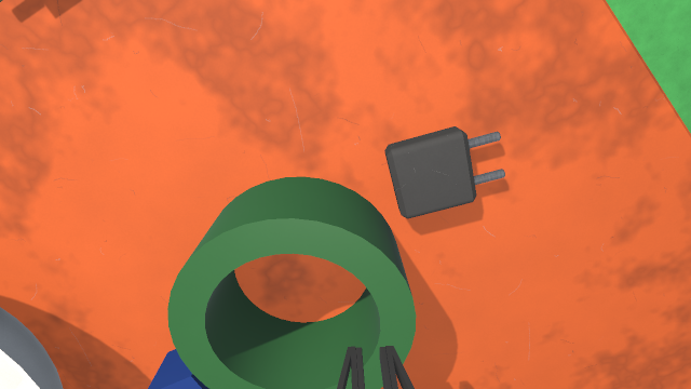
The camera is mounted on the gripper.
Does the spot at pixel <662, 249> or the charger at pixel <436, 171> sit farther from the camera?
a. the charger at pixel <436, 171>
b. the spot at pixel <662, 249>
b

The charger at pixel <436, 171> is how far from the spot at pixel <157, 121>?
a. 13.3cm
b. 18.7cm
a

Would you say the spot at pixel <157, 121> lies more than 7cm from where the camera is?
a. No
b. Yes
b

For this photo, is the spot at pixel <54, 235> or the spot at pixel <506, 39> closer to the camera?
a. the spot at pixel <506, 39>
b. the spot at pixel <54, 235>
a

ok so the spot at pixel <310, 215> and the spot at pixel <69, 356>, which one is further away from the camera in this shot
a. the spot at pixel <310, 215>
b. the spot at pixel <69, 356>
b

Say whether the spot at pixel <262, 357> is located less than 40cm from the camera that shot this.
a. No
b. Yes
b

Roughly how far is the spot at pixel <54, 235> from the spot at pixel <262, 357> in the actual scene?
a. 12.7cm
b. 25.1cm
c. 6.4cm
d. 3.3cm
a

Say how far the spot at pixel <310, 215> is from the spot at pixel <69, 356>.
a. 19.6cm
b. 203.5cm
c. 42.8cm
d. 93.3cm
a

